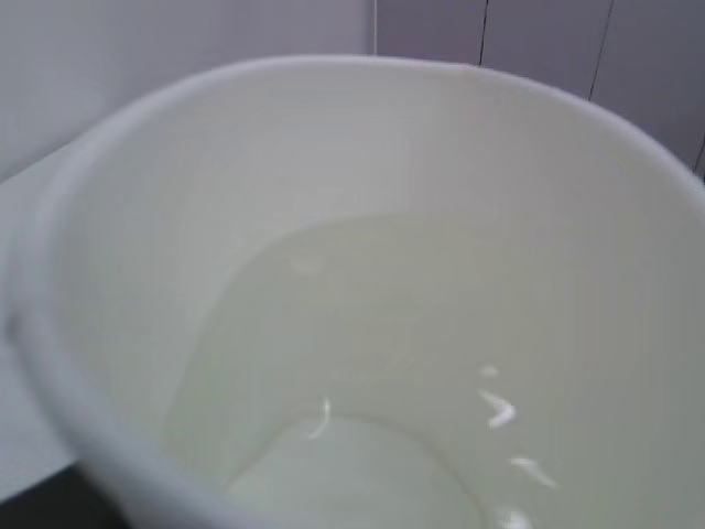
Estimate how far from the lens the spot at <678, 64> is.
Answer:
1.32 meters.
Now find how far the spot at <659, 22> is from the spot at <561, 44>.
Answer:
0.22 meters.
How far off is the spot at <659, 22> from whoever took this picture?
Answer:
1.29 meters.
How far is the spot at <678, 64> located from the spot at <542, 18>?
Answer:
0.34 meters.
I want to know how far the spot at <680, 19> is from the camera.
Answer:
1.27 meters.
